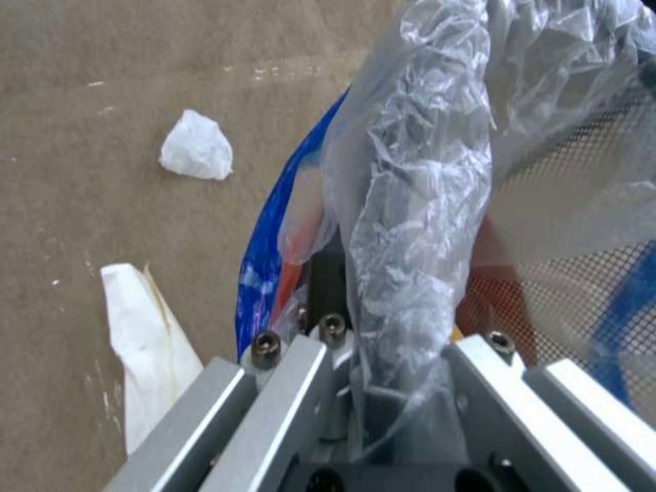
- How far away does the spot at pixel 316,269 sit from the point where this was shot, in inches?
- 4.8 inches
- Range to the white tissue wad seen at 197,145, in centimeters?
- 51.6 centimeters
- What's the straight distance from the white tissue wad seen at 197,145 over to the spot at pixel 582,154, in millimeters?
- 487 millimeters
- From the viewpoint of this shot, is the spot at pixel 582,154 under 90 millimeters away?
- No
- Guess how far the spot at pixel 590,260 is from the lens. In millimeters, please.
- 201 millimeters
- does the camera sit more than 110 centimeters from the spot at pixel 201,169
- No
